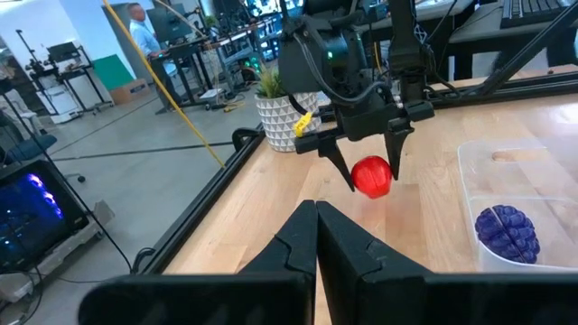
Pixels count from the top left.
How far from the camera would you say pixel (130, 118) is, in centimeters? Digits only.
499.8
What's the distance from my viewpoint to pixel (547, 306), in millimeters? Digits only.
37
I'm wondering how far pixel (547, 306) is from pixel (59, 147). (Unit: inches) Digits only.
225.8
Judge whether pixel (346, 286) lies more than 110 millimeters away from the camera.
No.
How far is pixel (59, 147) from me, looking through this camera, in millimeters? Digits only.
4474
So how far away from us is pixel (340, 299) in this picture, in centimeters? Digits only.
7.5
